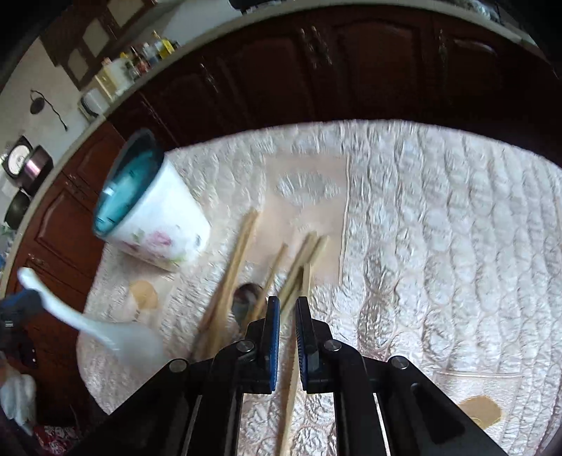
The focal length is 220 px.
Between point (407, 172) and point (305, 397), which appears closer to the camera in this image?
point (305, 397)

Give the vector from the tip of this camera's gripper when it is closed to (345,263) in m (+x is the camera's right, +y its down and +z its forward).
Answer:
(0.047, -0.026, 0.035)

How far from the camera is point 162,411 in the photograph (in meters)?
0.04

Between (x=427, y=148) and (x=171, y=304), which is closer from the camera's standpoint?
(x=427, y=148)

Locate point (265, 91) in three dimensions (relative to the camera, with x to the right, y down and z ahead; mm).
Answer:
(-67, -569, 624)

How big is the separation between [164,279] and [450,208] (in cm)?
29.3

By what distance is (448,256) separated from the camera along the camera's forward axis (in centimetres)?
13.5

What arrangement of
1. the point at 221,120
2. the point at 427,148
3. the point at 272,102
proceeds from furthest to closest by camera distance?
1. the point at 221,120
2. the point at 272,102
3. the point at 427,148

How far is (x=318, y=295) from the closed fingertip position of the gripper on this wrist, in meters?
0.04

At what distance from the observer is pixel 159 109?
2.374ft

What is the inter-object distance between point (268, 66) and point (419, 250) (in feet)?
2.43

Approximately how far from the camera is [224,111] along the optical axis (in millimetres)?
730

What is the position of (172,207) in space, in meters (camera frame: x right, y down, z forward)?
(-0.086, -0.033, 0.151)

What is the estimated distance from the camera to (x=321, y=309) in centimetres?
15.4

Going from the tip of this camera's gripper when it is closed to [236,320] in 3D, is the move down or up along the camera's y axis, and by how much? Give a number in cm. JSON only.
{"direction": "down", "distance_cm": 2.2}

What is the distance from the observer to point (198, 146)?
261mm

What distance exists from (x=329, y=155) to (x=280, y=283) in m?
0.12

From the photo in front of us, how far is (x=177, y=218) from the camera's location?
0.16m

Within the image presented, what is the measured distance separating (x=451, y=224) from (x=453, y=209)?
0.01m

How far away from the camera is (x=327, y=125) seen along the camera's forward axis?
0.615ft

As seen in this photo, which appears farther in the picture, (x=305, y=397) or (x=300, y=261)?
(x=300, y=261)

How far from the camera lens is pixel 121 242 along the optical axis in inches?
4.85

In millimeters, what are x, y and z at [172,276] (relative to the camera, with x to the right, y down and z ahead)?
(-121, 29, 214)

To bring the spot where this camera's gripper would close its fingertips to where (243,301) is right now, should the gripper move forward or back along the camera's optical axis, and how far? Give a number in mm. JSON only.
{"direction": "forward", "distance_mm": 47}

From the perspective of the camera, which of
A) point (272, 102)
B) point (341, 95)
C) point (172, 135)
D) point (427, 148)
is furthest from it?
point (172, 135)

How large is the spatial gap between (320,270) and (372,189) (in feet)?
0.27

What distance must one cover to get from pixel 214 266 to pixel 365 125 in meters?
0.20
